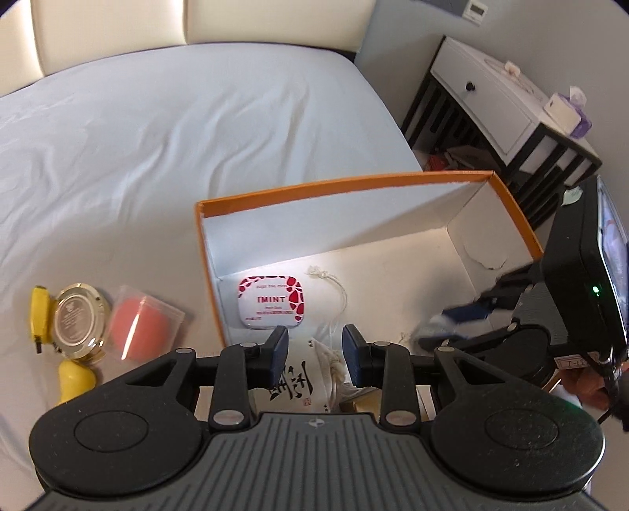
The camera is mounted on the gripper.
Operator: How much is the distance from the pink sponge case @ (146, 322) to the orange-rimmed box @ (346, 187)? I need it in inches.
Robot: roughly 6.9 inches
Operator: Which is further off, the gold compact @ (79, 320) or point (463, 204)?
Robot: It's point (463, 204).
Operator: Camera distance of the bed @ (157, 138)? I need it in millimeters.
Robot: Depth: 342 millimeters.
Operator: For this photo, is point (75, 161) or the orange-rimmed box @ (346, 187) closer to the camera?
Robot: The orange-rimmed box @ (346, 187) sits closer.
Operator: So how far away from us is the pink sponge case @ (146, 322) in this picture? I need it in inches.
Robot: It's roughly 7.2 inches from the lens.
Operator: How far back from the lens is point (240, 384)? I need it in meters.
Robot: The camera is 0.076 meters from point (240, 384).
